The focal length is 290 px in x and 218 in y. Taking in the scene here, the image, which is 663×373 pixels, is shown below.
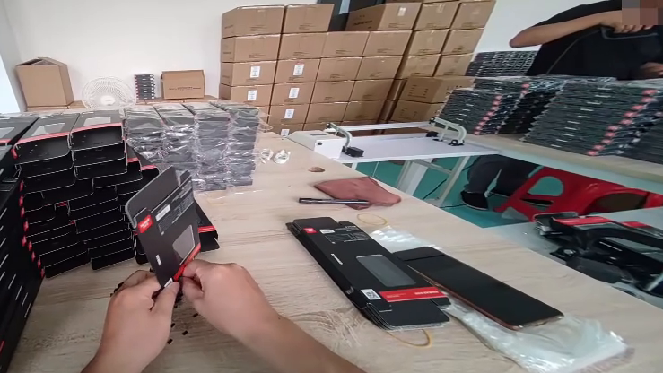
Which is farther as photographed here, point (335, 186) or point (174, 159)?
point (335, 186)

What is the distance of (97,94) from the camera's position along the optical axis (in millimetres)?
1189

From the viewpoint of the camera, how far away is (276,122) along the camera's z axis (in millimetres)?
2635

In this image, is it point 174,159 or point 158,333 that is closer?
point 158,333

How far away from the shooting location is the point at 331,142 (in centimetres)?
121.3

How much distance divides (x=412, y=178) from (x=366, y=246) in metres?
1.36

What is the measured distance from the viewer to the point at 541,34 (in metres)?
2.04

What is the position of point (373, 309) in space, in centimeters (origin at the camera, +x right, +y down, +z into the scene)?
(4.2, 20.8, 46.6)

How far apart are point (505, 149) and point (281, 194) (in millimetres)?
1082

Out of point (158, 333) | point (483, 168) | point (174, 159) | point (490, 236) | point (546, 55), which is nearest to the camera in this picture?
point (158, 333)

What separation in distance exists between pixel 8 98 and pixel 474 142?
2.66 metres

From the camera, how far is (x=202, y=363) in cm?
32.4

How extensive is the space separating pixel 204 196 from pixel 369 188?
1.359 ft

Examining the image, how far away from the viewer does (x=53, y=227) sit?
31.7cm

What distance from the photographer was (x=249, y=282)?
33.6 centimetres

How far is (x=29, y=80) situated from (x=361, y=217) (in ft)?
7.61

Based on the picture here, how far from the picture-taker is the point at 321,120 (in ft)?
9.41

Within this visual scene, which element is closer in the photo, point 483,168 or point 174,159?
point 174,159

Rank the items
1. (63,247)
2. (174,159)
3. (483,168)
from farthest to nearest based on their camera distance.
(483,168)
(174,159)
(63,247)

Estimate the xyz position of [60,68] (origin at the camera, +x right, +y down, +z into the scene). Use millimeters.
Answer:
(-1716, -1121, 1371)

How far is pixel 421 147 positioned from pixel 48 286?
1.47m

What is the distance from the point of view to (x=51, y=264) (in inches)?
12.98

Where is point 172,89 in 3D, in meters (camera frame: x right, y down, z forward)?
(-1.105, -1.028, 1.990)
